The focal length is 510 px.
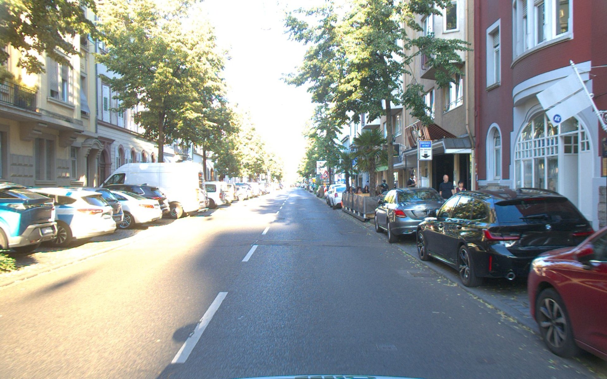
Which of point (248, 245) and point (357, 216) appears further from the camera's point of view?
point (357, 216)

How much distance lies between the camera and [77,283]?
28.5 ft

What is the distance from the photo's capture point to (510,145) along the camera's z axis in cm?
1821

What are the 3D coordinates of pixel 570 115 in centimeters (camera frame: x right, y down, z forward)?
(629, -164, 1228)

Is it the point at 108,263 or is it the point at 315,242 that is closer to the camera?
the point at 108,263

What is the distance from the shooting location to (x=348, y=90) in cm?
1821

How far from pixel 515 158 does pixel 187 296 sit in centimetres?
1405

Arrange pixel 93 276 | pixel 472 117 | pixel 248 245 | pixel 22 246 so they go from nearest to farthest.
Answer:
pixel 93 276
pixel 22 246
pixel 248 245
pixel 472 117

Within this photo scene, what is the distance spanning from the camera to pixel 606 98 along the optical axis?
41.2 ft

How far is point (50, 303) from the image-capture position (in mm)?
7040

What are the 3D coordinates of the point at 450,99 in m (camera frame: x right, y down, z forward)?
(7.10, -4.15, 25.50)

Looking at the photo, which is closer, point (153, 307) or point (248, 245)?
point (153, 307)

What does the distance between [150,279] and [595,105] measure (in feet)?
37.6

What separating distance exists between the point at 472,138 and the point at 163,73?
14.3 meters

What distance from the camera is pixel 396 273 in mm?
9498

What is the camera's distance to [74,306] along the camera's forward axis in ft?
22.4

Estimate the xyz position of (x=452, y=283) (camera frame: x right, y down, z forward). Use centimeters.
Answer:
(240, 155, 852)

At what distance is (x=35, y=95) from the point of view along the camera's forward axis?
22398 millimetres

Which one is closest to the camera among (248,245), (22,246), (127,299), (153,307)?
(153,307)

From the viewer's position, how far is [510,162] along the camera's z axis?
719 inches

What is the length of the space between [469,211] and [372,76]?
36.3ft

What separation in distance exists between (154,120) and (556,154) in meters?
17.9

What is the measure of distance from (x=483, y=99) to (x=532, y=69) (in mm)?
5515
